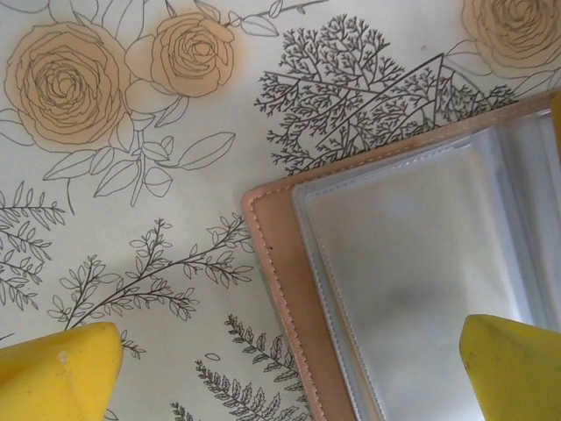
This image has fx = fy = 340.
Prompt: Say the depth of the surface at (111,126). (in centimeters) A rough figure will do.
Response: Close to 11 cm.

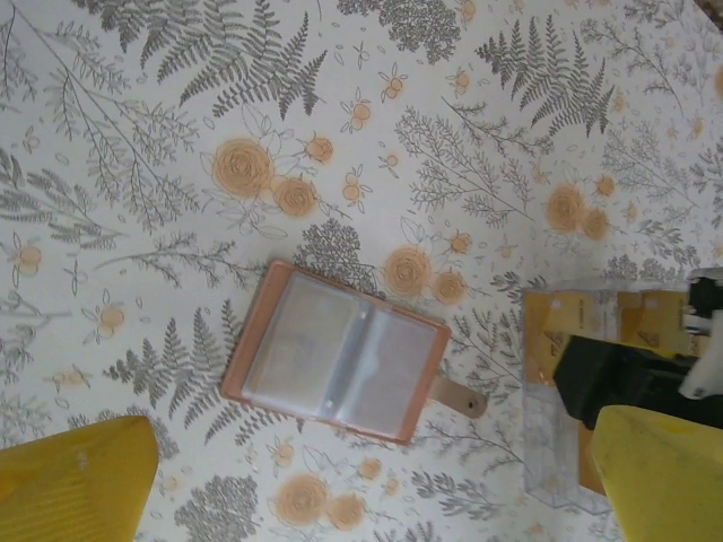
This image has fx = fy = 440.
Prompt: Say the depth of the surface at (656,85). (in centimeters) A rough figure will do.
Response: Close to 44 cm.

